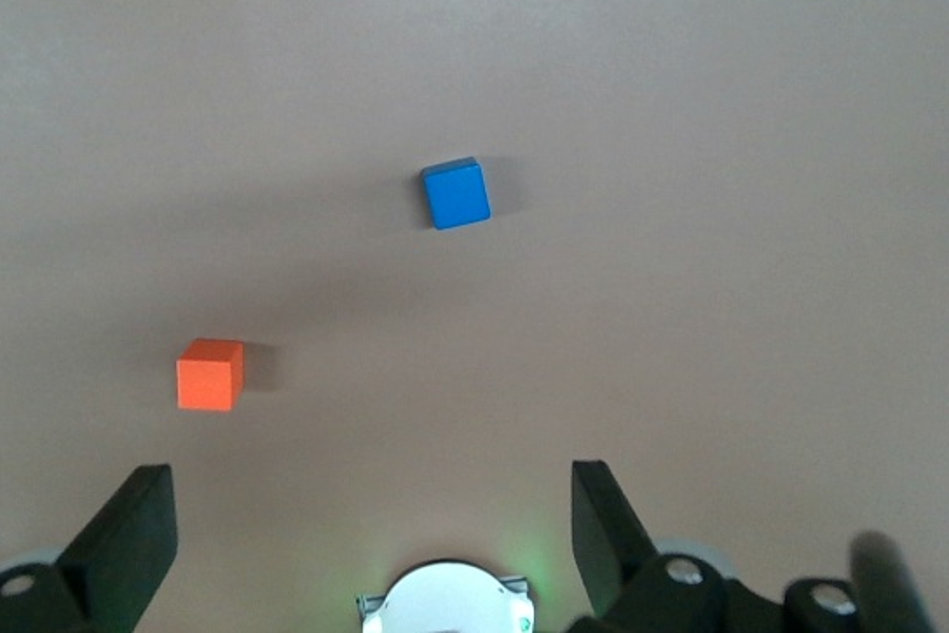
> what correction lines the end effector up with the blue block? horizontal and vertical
right by 4.6 cm, up by 4.7 cm
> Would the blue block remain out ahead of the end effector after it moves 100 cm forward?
no
